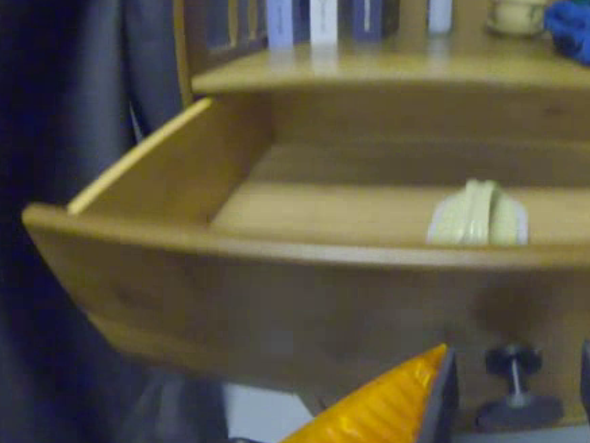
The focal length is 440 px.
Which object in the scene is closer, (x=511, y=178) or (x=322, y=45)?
(x=511, y=178)

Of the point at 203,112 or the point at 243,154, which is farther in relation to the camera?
the point at 243,154

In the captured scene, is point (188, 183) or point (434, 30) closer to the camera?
point (188, 183)

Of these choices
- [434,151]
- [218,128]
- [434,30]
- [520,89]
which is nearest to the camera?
[520,89]

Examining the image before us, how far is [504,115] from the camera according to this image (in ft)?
1.39

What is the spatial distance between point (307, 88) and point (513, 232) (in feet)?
0.69

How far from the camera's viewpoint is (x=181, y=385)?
720 millimetres

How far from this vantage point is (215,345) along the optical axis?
225 millimetres

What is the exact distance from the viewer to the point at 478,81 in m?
0.30

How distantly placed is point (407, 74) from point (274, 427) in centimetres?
67.8

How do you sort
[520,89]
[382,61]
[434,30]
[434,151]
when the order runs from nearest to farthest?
[520,89] → [382,61] → [434,151] → [434,30]

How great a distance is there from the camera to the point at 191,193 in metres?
0.38

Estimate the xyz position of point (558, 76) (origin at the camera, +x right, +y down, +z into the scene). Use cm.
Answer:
(20.1, -13.6, 28.7)

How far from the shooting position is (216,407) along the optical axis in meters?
0.77

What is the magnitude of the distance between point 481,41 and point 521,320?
0.44 m

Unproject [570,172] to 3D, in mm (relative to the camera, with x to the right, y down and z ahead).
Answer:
(269, -56, 372)

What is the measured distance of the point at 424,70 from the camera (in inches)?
12.71

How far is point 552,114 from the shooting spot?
1.319 ft

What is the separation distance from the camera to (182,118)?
36.5 centimetres

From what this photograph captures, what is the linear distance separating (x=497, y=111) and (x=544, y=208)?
155mm

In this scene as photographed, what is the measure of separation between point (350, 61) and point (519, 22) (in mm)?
256

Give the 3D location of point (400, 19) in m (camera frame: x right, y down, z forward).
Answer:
(0.130, -0.340, 0.582)

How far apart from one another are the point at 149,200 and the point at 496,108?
0.36 m
